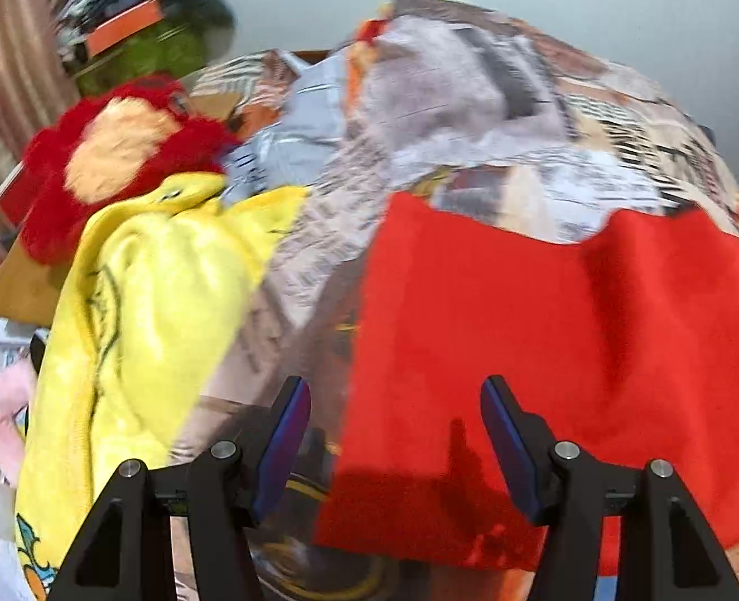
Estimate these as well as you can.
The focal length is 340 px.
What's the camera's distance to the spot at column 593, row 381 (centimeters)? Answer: I'd say 15.6cm.
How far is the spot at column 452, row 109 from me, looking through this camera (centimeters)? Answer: The spot at column 452, row 109 sits about 34.5cm away.
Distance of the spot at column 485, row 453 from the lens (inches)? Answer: It's roughly 5.7in from the lens.
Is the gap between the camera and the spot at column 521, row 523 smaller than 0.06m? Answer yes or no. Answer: No
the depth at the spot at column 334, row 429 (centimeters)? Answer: Estimated at 18.1cm.
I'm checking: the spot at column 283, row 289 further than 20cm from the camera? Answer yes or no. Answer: Yes
